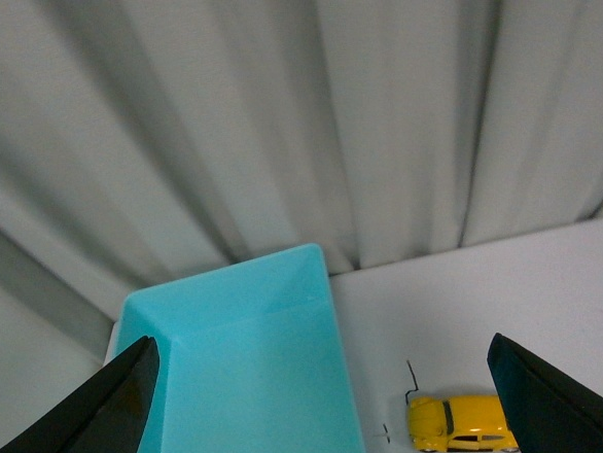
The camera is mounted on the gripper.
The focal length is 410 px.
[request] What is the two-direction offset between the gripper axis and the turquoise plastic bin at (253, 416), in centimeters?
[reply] You'd move 3.7 cm left and 31.1 cm down.
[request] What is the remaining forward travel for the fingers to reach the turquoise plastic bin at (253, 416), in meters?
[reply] Close to 0.223 m.
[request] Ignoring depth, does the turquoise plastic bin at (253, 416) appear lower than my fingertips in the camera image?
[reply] Yes.
